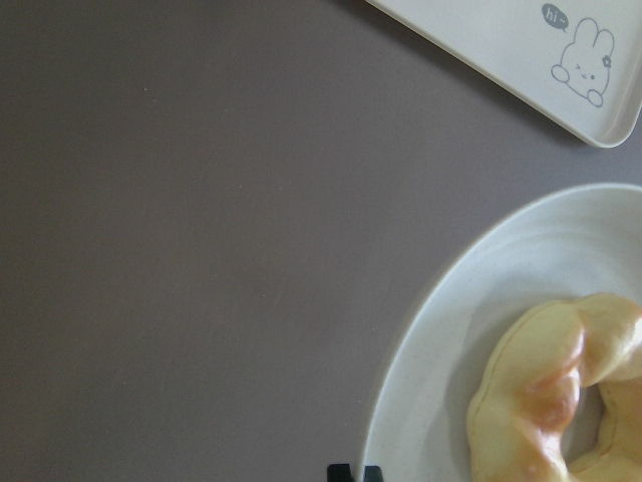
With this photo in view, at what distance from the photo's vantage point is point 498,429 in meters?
0.197

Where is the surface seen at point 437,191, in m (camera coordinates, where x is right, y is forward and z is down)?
(0.087, 0.351, -0.039)

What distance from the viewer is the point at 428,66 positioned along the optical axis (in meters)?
0.342

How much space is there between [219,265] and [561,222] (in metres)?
0.200

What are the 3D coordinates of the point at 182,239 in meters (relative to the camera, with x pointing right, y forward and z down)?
(-0.088, 0.295, -0.003)

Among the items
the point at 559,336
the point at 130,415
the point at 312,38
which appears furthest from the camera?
the point at 312,38

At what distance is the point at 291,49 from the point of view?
309 mm

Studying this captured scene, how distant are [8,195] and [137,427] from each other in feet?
0.521

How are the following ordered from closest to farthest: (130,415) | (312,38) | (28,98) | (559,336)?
(559,336), (28,98), (130,415), (312,38)

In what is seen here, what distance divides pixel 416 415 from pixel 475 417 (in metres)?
0.028

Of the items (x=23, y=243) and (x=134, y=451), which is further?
(x=134, y=451)

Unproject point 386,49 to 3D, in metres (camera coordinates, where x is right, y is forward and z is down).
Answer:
(0.046, 0.330, -0.137)

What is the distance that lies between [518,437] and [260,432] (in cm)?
18.2

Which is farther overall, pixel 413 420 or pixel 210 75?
pixel 210 75

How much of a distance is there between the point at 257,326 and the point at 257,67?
17.0 cm

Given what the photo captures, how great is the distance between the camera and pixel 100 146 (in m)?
0.277

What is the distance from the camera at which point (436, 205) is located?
1.152ft

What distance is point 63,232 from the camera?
0.899ft

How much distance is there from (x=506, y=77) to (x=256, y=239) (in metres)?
0.229

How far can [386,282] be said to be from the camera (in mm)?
342

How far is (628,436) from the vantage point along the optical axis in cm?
20.8

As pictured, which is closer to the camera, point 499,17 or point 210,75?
point 210,75

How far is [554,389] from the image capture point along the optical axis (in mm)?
190
